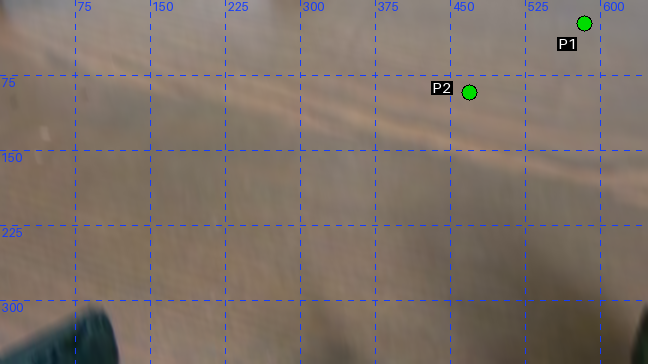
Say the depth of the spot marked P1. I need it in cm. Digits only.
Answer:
37.2
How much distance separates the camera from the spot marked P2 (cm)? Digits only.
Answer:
31.5
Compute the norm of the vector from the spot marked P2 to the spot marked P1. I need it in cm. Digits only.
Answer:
13.5
